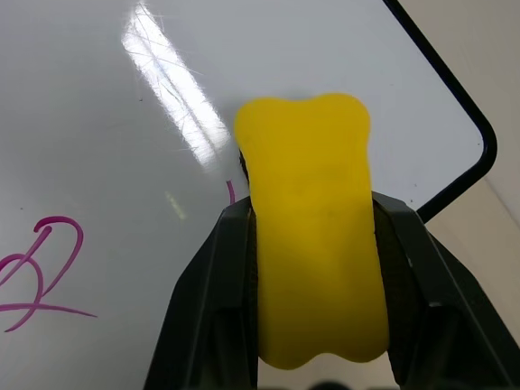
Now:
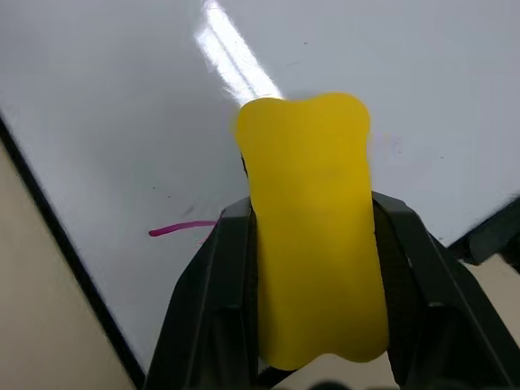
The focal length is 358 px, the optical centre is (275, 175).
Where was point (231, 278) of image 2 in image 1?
on the gripper
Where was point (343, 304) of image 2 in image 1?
moved
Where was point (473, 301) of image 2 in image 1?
on the gripper
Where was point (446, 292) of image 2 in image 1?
on the gripper
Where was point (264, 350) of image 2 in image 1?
on the gripper
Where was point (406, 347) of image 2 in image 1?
on the gripper
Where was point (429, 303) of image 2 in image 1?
on the gripper
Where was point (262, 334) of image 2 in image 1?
on the gripper
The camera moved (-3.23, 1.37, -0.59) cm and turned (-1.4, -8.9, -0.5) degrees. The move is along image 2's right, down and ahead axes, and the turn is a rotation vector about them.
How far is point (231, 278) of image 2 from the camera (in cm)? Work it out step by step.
Match in image 1: it moves with the camera, so can't triangulate
Depth by eye ≈ 6.5 cm
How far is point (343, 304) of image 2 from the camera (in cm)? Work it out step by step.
Match in image 1: it moved, so can't triangulate
Depth by eye ≈ 7.8 cm
